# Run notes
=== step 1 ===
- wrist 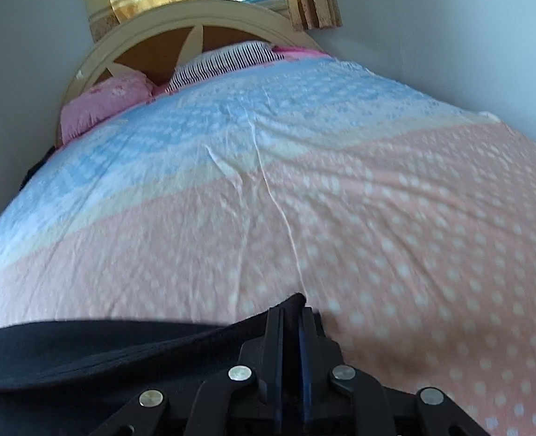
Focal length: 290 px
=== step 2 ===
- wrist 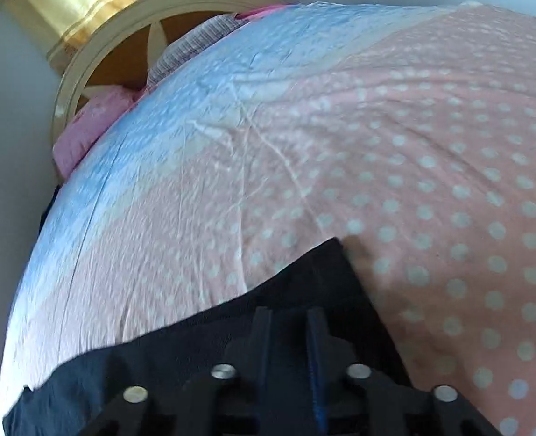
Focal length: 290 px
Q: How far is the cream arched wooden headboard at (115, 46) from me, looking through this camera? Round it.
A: 1.4 m
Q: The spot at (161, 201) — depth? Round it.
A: 0.4 m
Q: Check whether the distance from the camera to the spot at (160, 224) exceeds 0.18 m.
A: yes
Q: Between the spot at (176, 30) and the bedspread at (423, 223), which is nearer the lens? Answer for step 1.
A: the bedspread at (423, 223)
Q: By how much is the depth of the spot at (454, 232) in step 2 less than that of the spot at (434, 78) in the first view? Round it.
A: 1.2 m
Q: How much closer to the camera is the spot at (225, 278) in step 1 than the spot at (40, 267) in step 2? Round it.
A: 0.4 m
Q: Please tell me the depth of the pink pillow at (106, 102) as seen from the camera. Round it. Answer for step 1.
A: 1.3 m
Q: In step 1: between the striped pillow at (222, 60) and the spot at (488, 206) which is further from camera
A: the striped pillow at (222, 60)
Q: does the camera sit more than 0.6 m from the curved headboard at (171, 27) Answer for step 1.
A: yes
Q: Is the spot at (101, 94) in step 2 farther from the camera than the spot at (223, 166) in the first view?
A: yes
